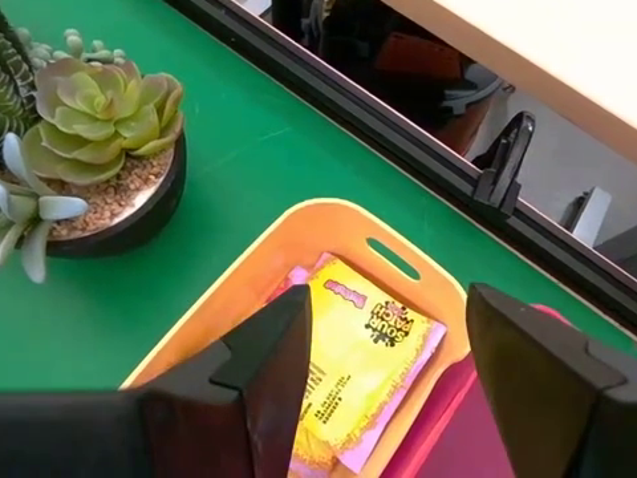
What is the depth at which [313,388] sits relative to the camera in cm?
20.9

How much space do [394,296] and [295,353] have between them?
0.509ft

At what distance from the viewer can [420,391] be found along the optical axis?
0.207 m

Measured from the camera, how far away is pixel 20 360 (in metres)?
0.225

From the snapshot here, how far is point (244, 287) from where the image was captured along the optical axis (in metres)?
0.211

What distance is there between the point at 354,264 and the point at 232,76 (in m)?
0.164

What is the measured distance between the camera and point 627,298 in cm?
25.5

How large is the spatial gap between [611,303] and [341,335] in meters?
0.176

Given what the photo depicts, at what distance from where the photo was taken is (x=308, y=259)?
0.247 metres

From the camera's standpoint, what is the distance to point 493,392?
0.089m

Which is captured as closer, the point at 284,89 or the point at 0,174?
the point at 0,174

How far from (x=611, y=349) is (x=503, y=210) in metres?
0.205

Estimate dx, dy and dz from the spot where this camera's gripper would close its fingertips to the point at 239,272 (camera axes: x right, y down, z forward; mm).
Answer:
(-53, -4, 88)

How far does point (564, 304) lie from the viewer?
26.5 centimetres

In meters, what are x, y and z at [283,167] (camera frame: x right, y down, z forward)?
(-0.022, -0.046, 0.283)

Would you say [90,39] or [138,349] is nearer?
[138,349]

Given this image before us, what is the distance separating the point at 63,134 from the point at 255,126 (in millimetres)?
125

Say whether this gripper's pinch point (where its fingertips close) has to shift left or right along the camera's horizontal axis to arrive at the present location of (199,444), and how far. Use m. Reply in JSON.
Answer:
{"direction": "left", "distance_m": 0.032}

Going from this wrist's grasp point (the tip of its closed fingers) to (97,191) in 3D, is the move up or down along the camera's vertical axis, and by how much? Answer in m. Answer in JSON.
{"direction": "up", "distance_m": 0.040}

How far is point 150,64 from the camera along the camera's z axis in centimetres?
30.2

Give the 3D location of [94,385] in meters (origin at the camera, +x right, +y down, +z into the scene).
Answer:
(-0.112, 0.074, 0.223)

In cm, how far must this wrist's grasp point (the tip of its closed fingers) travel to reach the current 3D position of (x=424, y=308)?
12.3

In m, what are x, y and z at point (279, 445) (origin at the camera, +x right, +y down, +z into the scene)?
(-0.007, 0.038, 0.080)

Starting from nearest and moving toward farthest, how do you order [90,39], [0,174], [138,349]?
[0,174] → [138,349] → [90,39]

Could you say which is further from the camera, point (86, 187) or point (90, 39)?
point (90, 39)

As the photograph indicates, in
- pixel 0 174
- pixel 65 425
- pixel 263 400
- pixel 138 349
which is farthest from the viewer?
pixel 138 349

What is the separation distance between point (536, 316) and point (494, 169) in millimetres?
209
